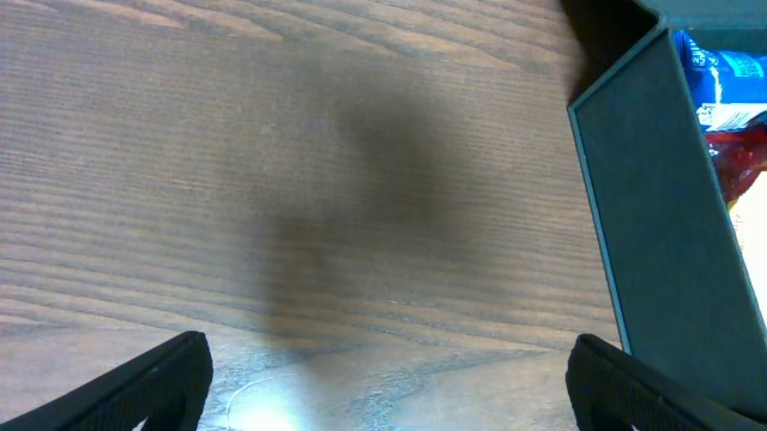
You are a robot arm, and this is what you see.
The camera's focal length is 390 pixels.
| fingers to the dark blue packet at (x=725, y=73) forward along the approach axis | 14 centimetres |
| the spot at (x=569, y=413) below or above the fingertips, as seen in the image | Below |
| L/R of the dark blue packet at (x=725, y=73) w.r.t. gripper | Right |
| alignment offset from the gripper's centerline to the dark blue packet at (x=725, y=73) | Right 18 centimetres and up 5 centimetres |
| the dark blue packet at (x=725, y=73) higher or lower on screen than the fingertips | Higher |
